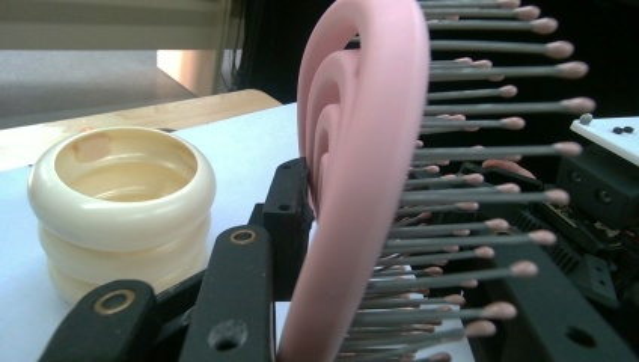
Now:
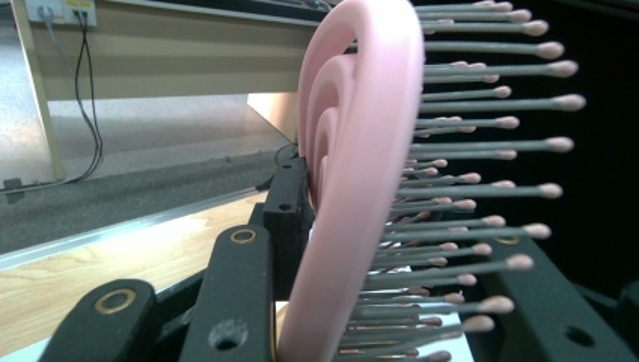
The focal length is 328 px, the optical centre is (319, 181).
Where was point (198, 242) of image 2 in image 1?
[51, 144]
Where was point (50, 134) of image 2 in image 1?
out of view
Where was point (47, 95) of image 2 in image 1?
out of view
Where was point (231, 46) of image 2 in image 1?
out of view
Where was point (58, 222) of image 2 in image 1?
out of view
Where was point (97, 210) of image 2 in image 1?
out of view
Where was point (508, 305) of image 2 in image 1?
on the gripper
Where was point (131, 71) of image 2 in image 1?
out of view
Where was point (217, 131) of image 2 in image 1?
[123, 95]
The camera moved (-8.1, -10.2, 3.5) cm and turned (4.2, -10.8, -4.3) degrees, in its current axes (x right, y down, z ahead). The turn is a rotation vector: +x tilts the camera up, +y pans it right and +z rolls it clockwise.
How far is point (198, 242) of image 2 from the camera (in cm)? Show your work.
In image 1: (51, 144)
Lens distortion: small
Without the rotation = (51, 144) rotated by (-4.2, 10.8, 4.3) degrees = (145, 156)
Parallax in y = 156 - 242 = -86 px
Pixels from centre = 156 - 181 = -25 px
Depth = (focal length · move down - pixels from centre · move ahead) / parallax = (328 · (-10.2) - (-25) · 3.5) / (-86) = (-3345.6 - (-87.5)) / (-86) = -3258.1 / (-86) = 37.9 cm
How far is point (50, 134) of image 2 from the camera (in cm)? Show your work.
In image 1: out of view, so can't triangulate
Depth by eye ≈ 124.7 cm
